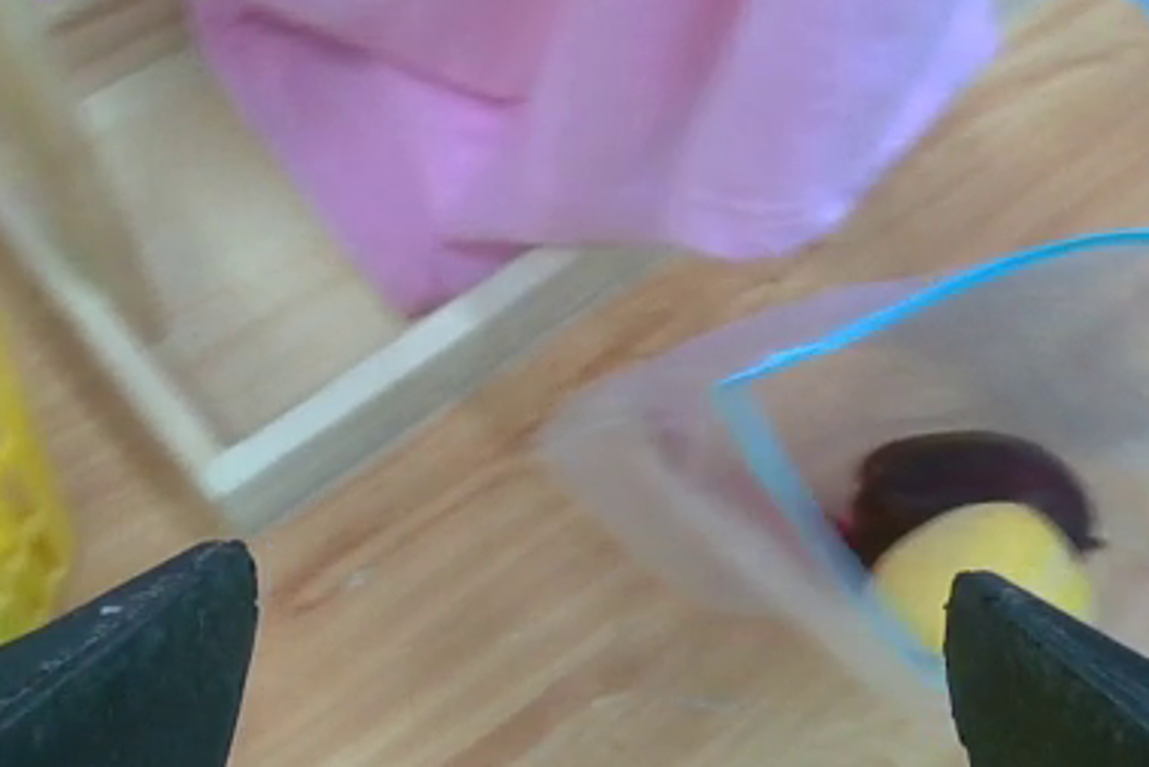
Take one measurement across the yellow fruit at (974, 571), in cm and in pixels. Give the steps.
Physical size ≈ 6.1 cm
Endpoints: (878, 591), (1074, 552)
Size in pixels = √((1074 − 878)² + (591 − 552)²) = 200 px
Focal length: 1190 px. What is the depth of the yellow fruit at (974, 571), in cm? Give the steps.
Depth = focal length × physical size ÷ size in pixels = 1190 × 6.1 ÷ 200 = 36.3 cm
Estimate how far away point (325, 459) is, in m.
0.453
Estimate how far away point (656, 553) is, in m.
0.482
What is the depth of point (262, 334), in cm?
49.6
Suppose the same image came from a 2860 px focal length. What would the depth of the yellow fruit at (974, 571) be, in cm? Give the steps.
Depth = focal length × physical size ÷ size in pixels = 2860 × 6.1 ÷ 200 = 87.2 cm
